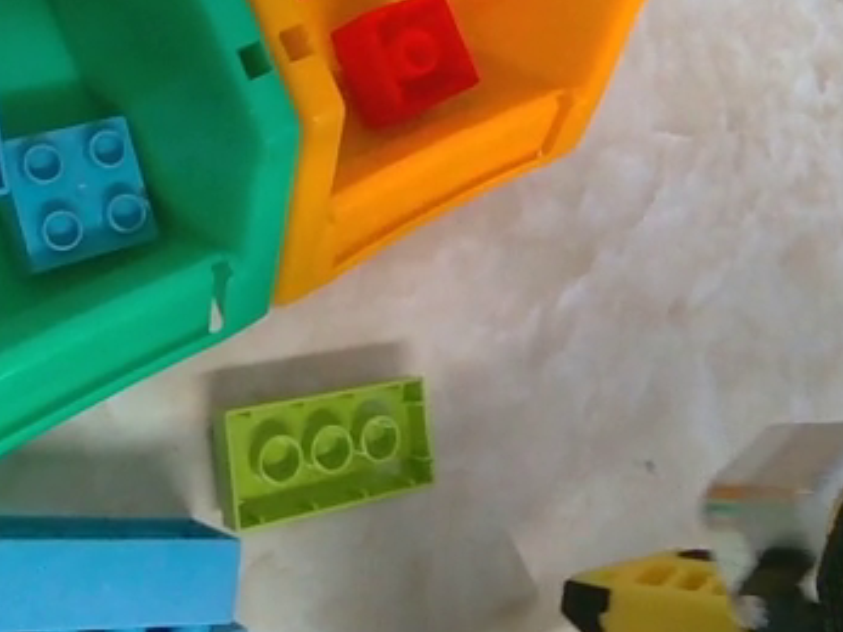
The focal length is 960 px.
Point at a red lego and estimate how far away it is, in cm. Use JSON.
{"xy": [402, 57], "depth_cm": 28.4}
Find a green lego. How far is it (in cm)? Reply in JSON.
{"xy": [321, 453], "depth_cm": 26.9}
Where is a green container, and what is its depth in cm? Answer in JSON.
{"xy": [117, 10], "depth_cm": 22.1}
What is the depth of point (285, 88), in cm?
19.7
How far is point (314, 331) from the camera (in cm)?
28.2
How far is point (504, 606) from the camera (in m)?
0.30
